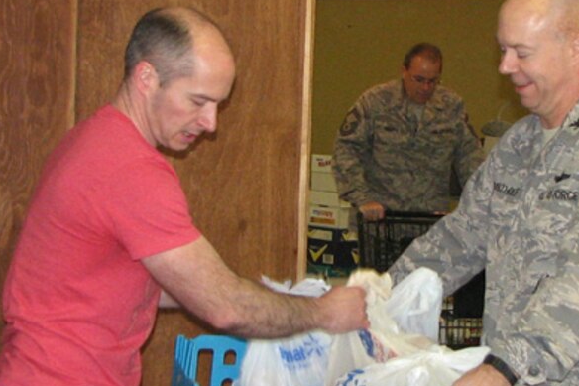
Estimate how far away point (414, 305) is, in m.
2.656
